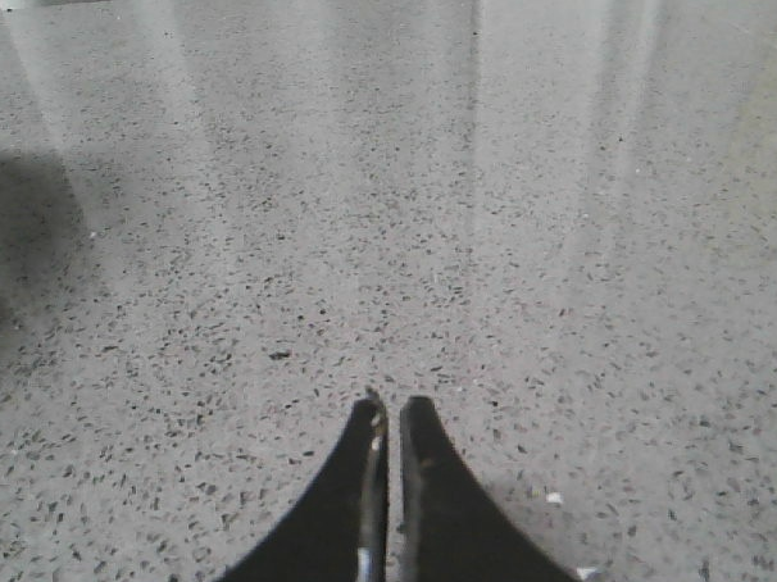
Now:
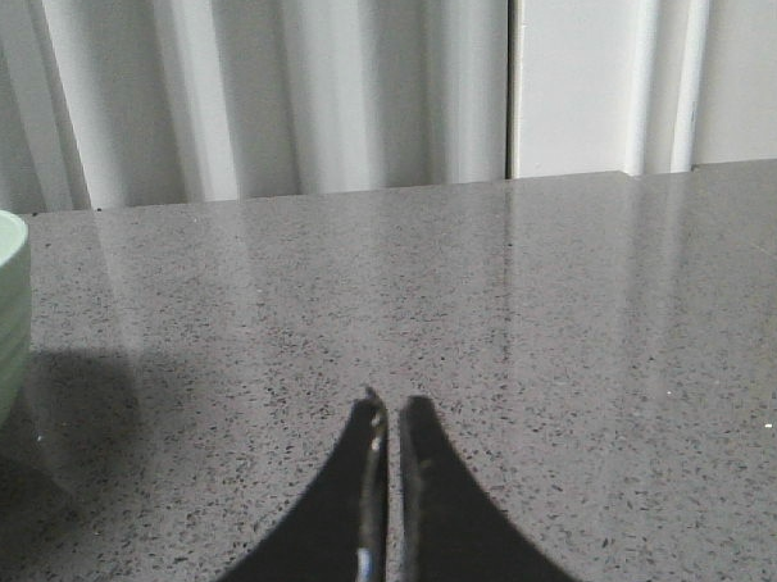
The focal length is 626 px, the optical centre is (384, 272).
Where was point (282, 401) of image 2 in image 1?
[220, 196]
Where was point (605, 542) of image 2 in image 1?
[561, 311]
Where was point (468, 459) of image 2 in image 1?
[421, 242]
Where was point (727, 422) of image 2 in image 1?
[696, 196]
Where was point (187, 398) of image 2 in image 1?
[114, 195]
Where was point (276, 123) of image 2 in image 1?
out of view
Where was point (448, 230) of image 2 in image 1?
[406, 20]
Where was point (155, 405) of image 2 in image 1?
[79, 204]
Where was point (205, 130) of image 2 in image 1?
out of view
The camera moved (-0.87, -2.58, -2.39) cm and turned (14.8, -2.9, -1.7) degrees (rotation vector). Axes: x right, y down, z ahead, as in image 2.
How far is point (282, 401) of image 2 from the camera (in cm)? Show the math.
Match in image 1: (220, 196)
Lens distortion: small
Without the rotation = (220, 196) rotated by (-14.8, 2.9, 1.7) degrees = (253, 354)
Parallax in y = 354 - 401 = -47 px
Pixels from centre = 354 - 272 = 82 px
Depth = (focal length × move down - pixels from centre × move ahead) / parallax = (626 × (-2.58) - 82 × (-2.39)) / (-47) = (-1615.08 - (-195.98)) / (-47) = -1419.1 / (-47) = 30.2 cm
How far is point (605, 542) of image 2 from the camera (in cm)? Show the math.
Match in image 1: (561, 311)
Lens distortion: small
Without the rotation = (561, 311) rotated by (-14.8, 2.9, 1.7) degrees = (603, 488)
Parallax in y = 488 - 542 = -54 px
Pixels from centre = 488 - 272 = 216 px
Depth = (focal length × move down - pixels from centre × move ahead) / parallax = (626 × (-2.58) - 216 × (-2.39)) / (-54) = (-1615.08 - (-516.24)) / (-54) = -1098.84 / (-54) = 20.3 cm
